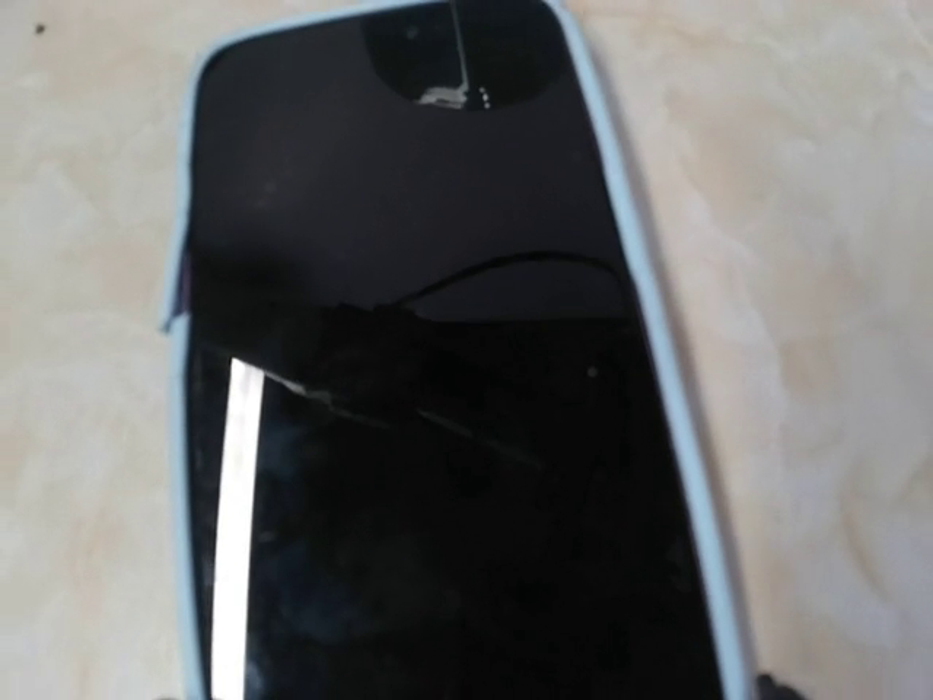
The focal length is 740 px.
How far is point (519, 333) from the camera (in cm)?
11.8
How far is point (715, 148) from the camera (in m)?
0.131
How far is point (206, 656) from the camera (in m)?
0.102
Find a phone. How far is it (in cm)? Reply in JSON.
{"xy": [445, 495], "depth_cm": 10.7}
